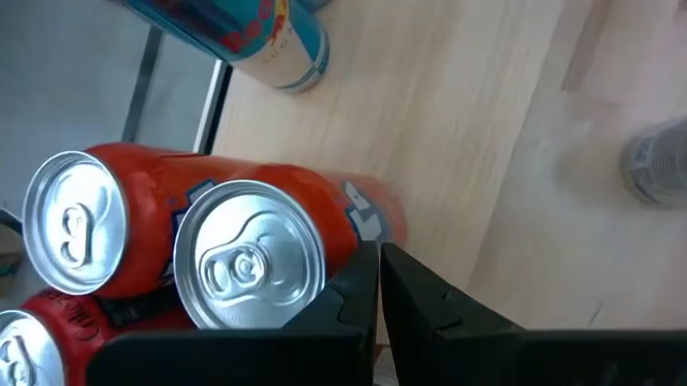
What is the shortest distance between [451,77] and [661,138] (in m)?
0.114

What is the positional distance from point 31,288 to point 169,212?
6.574 feet

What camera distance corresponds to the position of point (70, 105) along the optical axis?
1.520m

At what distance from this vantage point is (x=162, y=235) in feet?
0.427

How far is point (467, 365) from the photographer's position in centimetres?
4.7

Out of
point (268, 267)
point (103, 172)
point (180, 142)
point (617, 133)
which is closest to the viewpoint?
point (268, 267)

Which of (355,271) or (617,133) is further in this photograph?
(617,133)

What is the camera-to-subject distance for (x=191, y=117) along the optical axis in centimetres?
132.1

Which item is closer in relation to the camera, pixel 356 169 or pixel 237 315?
pixel 237 315

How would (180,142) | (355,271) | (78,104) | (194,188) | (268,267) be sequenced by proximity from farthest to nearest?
1. (78,104)
2. (180,142)
3. (194,188)
4. (268,267)
5. (355,271)

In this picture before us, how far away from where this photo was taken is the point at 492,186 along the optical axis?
0.651 ft

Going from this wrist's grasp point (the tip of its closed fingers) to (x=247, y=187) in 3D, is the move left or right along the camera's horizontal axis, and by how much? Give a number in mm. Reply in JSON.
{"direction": "left", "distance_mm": 41}

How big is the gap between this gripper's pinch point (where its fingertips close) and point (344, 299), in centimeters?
4.3

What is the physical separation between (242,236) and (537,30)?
7.51 inches

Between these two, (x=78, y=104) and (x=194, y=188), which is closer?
(x=194, y=188)

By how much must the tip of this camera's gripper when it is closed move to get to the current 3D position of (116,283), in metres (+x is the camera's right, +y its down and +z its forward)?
(-0.096, 0.013, 0.018)

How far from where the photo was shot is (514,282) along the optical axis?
23.4 centimetres

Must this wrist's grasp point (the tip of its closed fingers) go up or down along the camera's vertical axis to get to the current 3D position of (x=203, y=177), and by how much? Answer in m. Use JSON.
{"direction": "up", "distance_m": 0.028}

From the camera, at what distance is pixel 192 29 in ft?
0.456

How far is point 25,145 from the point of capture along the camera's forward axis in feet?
5.290

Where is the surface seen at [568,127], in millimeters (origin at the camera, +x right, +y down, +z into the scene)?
(144, -45, 223)

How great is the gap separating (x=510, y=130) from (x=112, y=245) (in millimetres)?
198

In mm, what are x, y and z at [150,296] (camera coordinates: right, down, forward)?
(-96, 49, 169)

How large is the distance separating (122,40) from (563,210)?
5.695 ft

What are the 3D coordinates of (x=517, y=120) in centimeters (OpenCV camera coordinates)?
(9.6, -4.2, 19.4)

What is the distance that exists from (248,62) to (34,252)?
0.400ft

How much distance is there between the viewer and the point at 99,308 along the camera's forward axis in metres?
0.147
